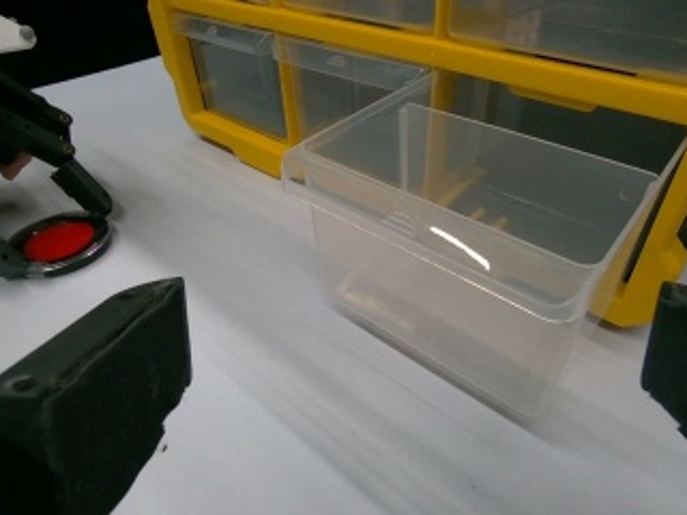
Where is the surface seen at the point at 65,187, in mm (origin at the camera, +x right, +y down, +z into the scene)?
(-187, -47, 323)

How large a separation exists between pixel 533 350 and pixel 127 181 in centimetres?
34.0

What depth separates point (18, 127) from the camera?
0.296 metres

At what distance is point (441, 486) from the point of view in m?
0.177

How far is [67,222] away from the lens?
322 millimetres

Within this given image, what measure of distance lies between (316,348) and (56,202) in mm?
255

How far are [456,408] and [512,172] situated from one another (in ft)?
0.350

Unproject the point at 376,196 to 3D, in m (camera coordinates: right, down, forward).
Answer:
(0.011, -0.021, 0.156)

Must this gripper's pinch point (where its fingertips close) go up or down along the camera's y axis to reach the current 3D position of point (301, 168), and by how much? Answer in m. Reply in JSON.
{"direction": "up", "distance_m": 0.040}

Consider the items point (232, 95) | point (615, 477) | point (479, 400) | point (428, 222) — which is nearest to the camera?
point (428, 222)

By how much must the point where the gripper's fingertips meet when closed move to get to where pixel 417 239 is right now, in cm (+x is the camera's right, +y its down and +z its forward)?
(0.9, -1.2, 3.5)

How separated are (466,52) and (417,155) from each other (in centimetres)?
5.3

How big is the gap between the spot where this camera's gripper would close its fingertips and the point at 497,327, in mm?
61

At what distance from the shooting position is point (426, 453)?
0.188 meters

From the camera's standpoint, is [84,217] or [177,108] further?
[177,108]

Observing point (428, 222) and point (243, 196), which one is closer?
point (428, 222)

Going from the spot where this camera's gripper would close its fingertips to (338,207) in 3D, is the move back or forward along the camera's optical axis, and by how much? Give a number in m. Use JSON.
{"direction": "forward", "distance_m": 0.052}

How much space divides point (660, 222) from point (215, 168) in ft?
1.037

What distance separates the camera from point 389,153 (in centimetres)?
22.8

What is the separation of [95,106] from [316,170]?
45.5 cm

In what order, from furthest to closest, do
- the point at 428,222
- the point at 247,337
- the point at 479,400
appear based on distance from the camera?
1. the point at 247,337
2. the point at 479,400
3. the point at 428,222

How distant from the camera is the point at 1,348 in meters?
0.251

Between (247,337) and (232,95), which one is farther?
(232,95)

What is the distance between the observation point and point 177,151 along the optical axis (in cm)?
41.9

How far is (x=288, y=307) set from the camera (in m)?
0.257

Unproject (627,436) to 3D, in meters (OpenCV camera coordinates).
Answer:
(0.118, 0.074, 0.186)

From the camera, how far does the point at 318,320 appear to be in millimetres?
249
